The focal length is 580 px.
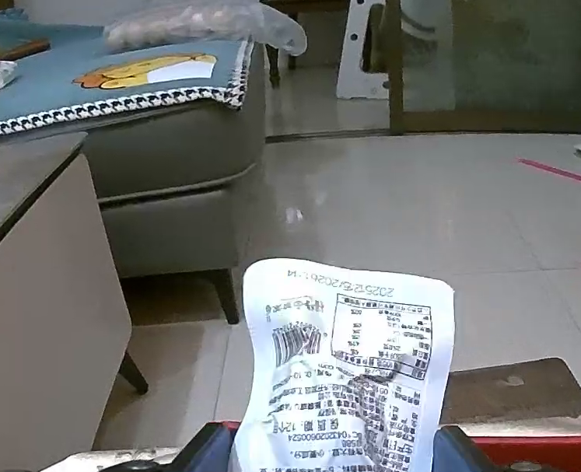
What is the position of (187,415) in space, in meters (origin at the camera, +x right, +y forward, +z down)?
(-0.147, 0.773, 0.248)

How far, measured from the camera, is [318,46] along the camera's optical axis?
2.69m

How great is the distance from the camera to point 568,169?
1441 mm

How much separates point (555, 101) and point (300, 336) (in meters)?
1.81

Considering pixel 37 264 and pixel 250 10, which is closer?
pixel 37 264

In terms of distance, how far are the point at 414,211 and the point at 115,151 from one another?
73.6cm

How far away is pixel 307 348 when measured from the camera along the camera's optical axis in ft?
0.51

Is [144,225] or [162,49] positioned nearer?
[144,225]

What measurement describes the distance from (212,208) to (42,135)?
26.6 cm

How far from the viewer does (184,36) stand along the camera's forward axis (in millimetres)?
1077

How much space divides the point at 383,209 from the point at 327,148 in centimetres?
45.2

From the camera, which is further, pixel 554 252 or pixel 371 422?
pixel 554 252

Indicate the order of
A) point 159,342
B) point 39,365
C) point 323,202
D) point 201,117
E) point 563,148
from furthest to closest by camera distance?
point 563,148, point 323,202, point 159,342, point 201,117, point 39,365

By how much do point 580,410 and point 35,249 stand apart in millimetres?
502

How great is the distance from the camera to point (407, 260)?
3.569 feet

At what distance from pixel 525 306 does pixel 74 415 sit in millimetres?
727

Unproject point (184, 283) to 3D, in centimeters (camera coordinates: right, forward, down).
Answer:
(-19.5, 105.4, 8.5)

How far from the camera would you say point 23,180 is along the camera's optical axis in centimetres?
52.7

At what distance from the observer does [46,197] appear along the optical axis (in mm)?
545

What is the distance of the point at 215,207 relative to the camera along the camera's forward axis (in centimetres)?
81.5

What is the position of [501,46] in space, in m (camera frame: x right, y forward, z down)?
(0.643, 1.661, -0.608)

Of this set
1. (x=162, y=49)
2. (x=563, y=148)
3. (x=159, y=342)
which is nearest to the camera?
(x=159, y=342)

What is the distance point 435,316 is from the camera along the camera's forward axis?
0.16m
